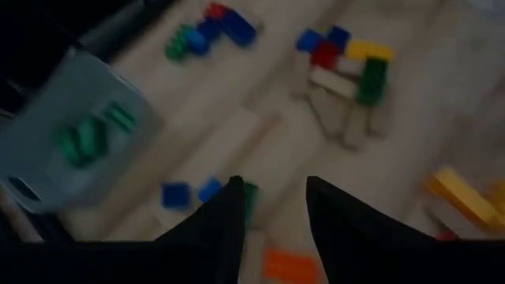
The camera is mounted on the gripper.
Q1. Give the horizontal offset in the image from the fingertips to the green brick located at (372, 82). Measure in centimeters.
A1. right 15.1

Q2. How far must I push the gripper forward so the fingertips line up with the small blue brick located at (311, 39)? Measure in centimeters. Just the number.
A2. 33.7

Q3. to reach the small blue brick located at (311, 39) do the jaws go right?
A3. yep

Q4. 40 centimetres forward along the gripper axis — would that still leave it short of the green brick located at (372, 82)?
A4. nope

